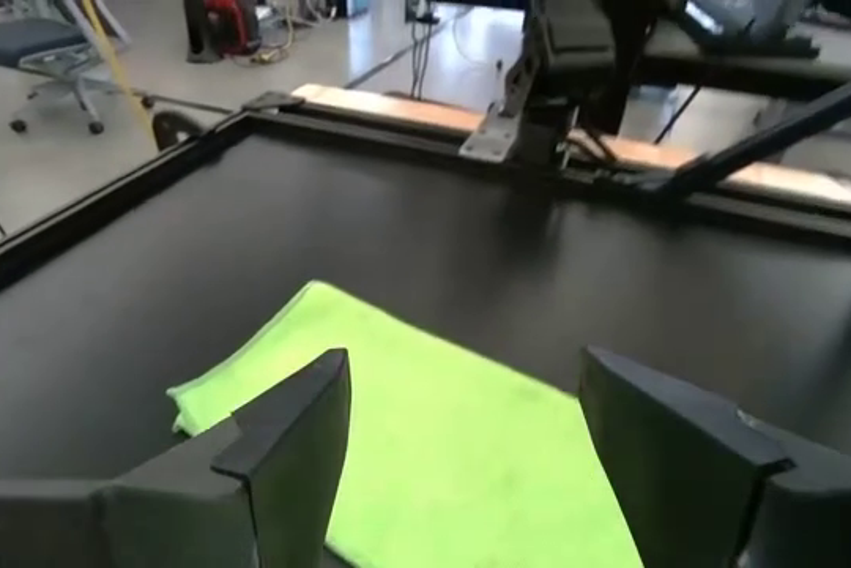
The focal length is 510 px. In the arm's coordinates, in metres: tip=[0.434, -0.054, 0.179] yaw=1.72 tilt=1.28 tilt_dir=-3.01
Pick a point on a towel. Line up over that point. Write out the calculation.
Towel: at (427, 442)
Where the gripper would land: below the picture
Offset right in the picture ≈ 0.008 m
Offset up in the picture ≈ 0.109 m
Picture right, in the arm's axes = (cos(yaw), sin(yaw)) = (cos(1.72), sin(1.72)) = (-0.149, 0.989)
Picture up, in the arm's axes = (-sin(yaw), cos(yaw)) = (-0.989, -0.149)
Move = offset right × picture right + offset up × picture up = 0.008 × (-0.149, 0.989) + 0.109 × (-0.989, -0.149) = (-0.109, -0.008) m
New position = tip + move = (0.434, -0.054) + (-0.109, -0.008) = (0.325, -0.062) m
Distance to move = √((-0.109)² + (-0.008)²) = 0.109 m
Already lined up (within 0.02 m)? 0.109 ≥ 0.02, so no
